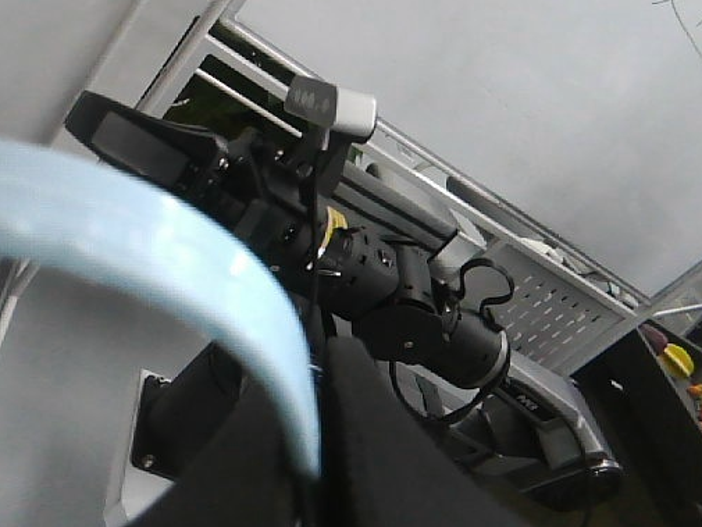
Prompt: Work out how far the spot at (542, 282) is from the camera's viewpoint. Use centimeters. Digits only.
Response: 151.3

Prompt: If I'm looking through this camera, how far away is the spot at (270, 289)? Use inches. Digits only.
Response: 3.4

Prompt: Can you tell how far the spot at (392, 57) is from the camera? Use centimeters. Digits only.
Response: 110.6

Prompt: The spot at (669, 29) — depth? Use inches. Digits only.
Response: 44.5

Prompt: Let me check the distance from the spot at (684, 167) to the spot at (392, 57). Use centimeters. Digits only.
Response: 61.6

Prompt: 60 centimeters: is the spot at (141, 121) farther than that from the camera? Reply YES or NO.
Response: NO

